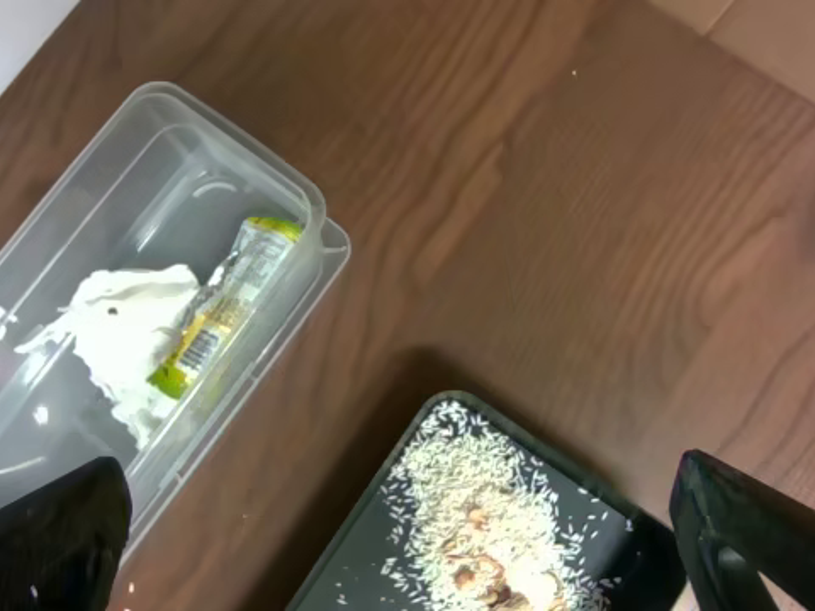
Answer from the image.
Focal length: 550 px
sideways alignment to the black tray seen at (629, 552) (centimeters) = 16 right
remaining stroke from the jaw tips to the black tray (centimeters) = 19
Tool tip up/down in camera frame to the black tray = down
